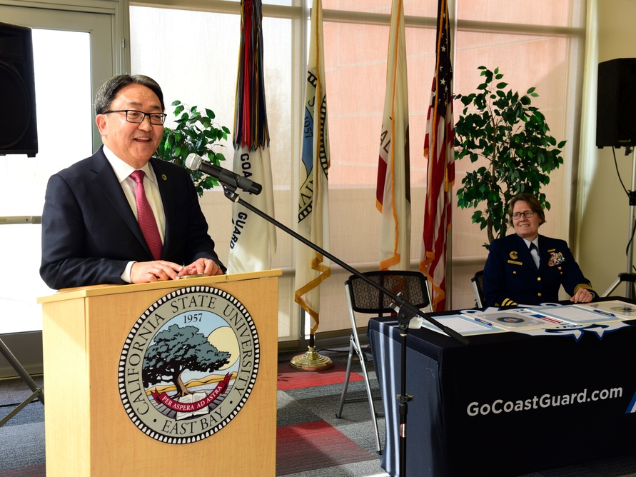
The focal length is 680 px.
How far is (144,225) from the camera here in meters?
2.16

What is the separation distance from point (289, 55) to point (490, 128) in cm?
164

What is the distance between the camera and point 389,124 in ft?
16.5

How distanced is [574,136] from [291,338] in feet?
10.6

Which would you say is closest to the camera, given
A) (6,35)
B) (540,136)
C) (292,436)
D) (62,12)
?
(6,35)

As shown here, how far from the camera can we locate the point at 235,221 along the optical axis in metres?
4.54

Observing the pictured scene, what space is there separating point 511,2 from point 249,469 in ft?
17.3

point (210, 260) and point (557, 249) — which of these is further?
point (557, 249)

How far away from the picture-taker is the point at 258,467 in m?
1.88

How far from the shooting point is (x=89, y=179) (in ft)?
6.91

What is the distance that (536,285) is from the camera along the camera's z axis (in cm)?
397

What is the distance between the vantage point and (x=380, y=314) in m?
3.93

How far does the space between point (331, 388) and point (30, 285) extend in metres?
2.17

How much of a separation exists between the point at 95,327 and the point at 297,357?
3636mm

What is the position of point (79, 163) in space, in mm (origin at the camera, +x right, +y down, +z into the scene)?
(-750, -235, 2152)

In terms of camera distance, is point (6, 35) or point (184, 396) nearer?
point (184, 396)

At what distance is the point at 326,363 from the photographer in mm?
5058

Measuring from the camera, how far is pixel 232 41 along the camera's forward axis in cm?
500

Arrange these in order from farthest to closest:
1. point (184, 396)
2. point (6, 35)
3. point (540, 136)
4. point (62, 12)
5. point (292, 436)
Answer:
1. point (540, 136)
2. point (62, 12)
3. point (292, 436)
4. point (6, 35)
5. point (184, 396)

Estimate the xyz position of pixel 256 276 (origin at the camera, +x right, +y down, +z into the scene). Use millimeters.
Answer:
(-166, 103, 1847)

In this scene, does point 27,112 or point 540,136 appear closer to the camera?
point 27,112

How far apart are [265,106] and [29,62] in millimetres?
1912

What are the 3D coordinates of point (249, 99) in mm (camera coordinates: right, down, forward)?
(-444, -899, 4424)
